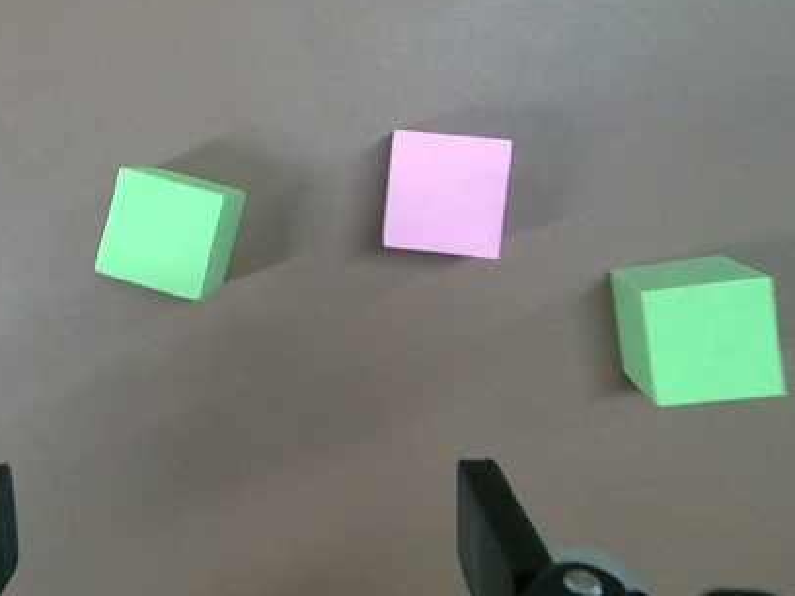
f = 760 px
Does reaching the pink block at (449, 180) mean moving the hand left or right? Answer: Right
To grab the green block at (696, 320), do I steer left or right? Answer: Right
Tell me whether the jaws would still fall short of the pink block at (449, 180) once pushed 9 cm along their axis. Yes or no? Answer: Yes
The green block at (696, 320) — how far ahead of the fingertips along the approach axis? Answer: 20.1 cm
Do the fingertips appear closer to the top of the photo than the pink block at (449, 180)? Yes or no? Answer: No
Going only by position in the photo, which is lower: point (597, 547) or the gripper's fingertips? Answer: Point (597, 547)
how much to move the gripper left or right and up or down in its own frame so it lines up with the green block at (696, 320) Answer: 21.4 cm right, 2.4 cm down
